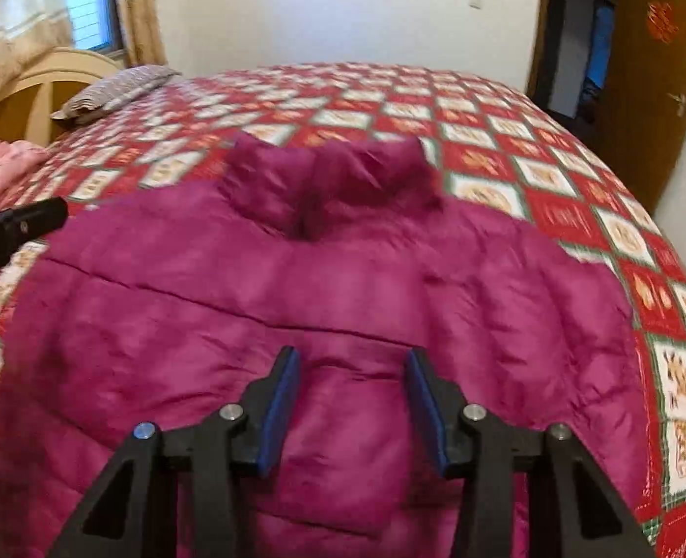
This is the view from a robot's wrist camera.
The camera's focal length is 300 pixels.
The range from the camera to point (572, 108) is 243.0 centimetres.
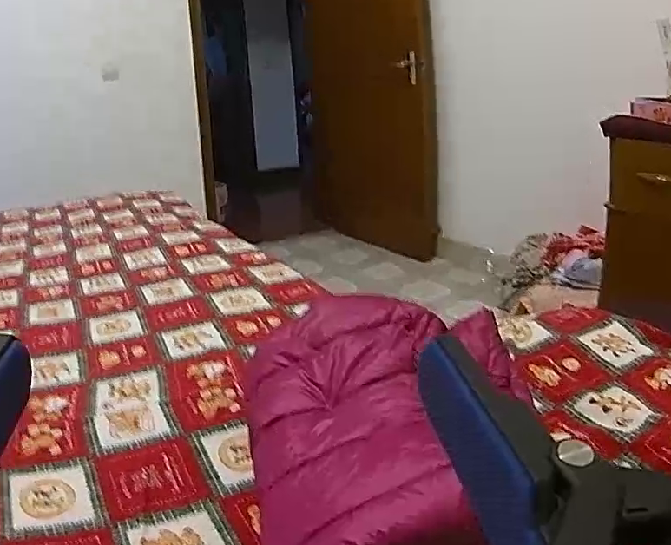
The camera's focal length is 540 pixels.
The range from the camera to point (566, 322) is 63.1 centimetres.
